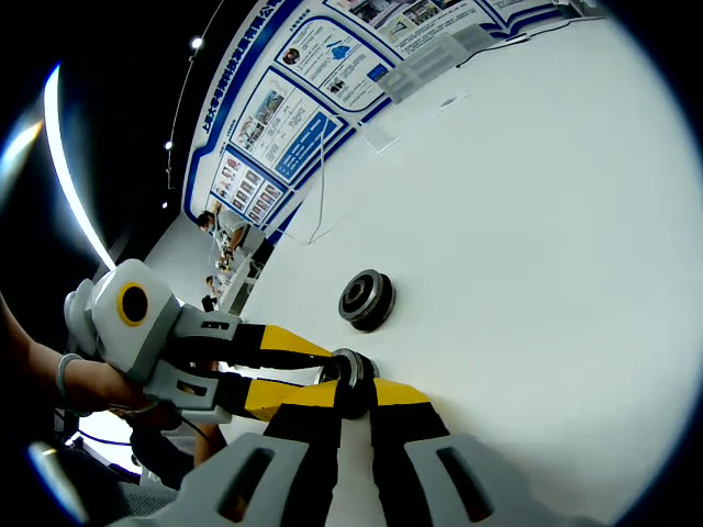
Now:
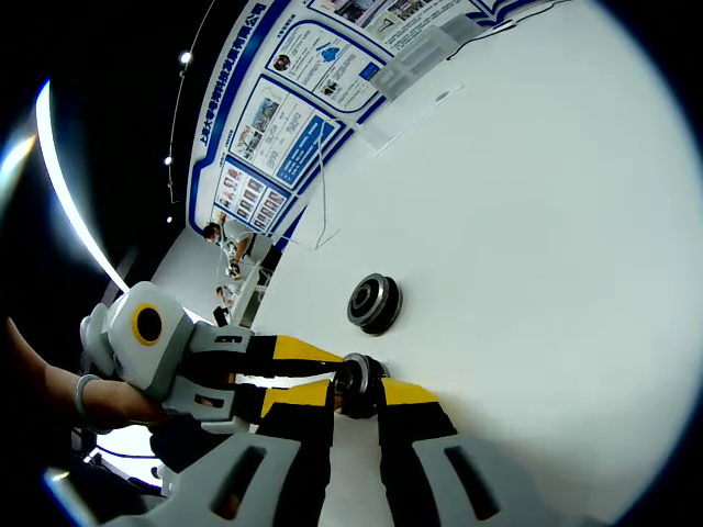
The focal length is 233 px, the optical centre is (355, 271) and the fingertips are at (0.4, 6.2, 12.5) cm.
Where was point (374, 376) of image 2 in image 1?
[366, 375]
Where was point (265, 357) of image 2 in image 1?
[251, 346]
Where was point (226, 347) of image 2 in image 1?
[212, 333]
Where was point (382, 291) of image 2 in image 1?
[376, 288]
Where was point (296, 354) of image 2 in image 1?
[284, 345]
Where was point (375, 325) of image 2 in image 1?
[366, 321]
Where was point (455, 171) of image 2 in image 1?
[455, 175]
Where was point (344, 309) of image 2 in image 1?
[335, 303]
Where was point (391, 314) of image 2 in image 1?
[384, 311]
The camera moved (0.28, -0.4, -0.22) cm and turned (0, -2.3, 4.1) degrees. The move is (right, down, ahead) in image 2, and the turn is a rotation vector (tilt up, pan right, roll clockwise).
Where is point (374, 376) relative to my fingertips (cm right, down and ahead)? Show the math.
Match in image 1: (366, 375)
Lens distortion: small
Corrected for the turn = (366, 375) rotated by (0, 2.3, -4.1) degrees = (383, 374)
Disparity in x = 383 − 374 = 9 px, too small to triangulate
Depth ≈ 12.6 cm
Right of the camera ≈ 1.1 cm
Down from the camera ≈ 6.1 cm
Offset = (right, down, depth) − fingertips = (1.1, 6.1, 12.6) − (0.4, 6.2, 12.5) = (0.7, -0.1, 0.1) cm
Would the fingertips close on that exact spot? yes
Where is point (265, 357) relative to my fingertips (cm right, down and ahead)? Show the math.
Match in image 1: (251, 346)
Lens distortion: too large to triangulate
Depth ≈ 13.9 cm
Right of the camera ≈ -6.0 cm
Down from the camera ≈ 5.7 cm
Offset = (right, down, depth) − fingertips = (-6.0, 5.7, 13.9) − (0.4, 6.2, 12.5) = (-6.4, -0.5, 1.4) cm
Would the fingertips close on that exact spot? no
